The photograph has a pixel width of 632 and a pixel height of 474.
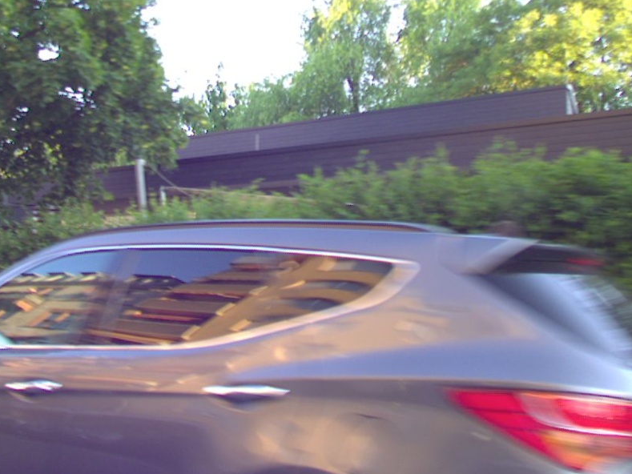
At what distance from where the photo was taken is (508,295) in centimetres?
239

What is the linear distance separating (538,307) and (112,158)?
1446 centimetres

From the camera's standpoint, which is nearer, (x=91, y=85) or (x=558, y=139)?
(x=91, y=85)

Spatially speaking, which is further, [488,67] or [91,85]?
[488,67]

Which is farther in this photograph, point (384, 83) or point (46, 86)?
point (384, 83)

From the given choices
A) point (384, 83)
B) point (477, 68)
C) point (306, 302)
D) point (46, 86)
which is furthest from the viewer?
point (384, 83)

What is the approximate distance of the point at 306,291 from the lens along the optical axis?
2.77 metres

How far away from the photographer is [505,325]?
2396 millimetres

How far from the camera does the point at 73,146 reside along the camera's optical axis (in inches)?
559

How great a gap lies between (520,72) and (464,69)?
281 cm

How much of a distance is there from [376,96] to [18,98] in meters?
34.3

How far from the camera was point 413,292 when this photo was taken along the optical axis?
254 centimetres

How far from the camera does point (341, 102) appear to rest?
152 feet

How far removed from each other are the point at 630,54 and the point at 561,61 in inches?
100

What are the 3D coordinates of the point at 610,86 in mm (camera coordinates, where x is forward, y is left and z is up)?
(32601, -10989, 5544)

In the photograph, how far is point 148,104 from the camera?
12613 millimetres

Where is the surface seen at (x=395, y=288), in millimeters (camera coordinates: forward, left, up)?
(2550, -237, -155)

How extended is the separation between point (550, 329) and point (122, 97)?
10.6 metres

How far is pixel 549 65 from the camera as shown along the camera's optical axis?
1337 inches

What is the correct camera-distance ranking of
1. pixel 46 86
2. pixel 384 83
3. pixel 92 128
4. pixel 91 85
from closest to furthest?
pixel 46 86 → pixel 91 85 → pixel 92 128 → pixel 384 83

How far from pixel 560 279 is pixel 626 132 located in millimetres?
11397

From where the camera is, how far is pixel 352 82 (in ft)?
166

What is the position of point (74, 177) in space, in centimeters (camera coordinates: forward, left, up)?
(1442, 450, 109)
